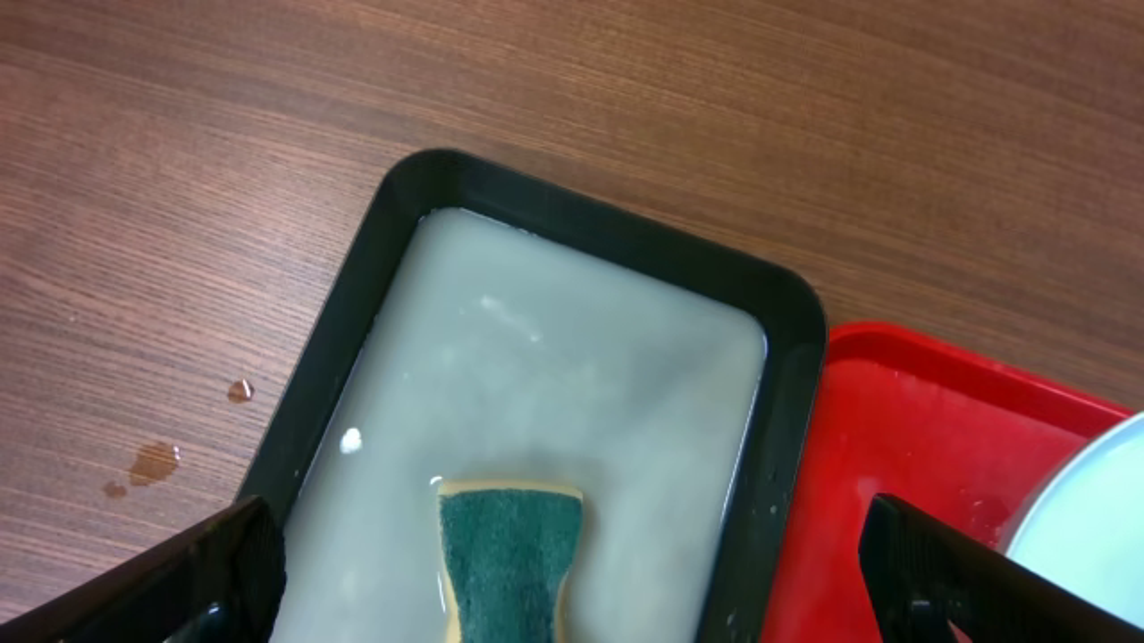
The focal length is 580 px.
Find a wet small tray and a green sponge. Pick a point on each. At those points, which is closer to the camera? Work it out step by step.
Wet small tray: at (942, 429), depth ≈ 26.7 cm
Green sponge: at (510, 520), depth ≈ 21.1 cm
Depths: 21.1 < 26.7
Closer: green sponge
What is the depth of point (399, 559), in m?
0.23
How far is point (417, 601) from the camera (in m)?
0.23
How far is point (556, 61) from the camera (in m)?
0.30
